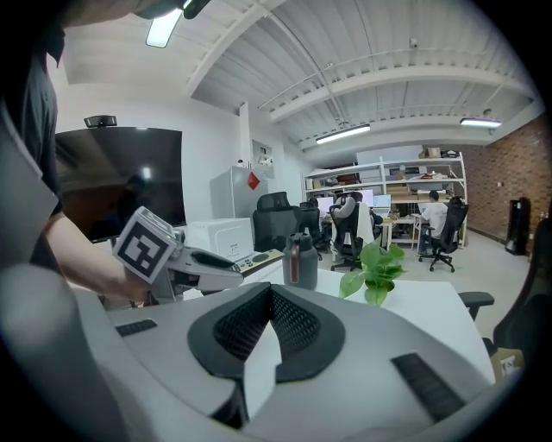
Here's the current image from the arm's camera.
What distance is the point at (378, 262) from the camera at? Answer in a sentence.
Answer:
Looking through the camera, the point at (378, 262) is about 25.7 centimetres away.
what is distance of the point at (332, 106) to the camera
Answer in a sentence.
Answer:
The point at (332, 106) sits 184.8 centimetres from the camera.
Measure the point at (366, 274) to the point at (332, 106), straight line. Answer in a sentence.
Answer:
A straight line from the point at (366, 274) to the point at (332, 106) would be 285.7 centimetres long.
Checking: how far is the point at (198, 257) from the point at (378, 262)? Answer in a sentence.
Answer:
The vector from the point at (198, 257) to the point at (378, 262) has a length of 40.1 centimetres.
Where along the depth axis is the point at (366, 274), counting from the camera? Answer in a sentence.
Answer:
In this image, the depth of the point at (366, 274) is roughly 30.5 centimetres.
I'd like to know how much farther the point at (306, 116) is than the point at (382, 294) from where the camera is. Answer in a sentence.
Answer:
The point at (306, 116) is more remote from the camera than the point at (382, 294) by 197.8 centimetres.
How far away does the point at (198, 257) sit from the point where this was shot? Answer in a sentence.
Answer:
Looking through the camera, the point at (198, 257) is about 22.4 centimetres away.
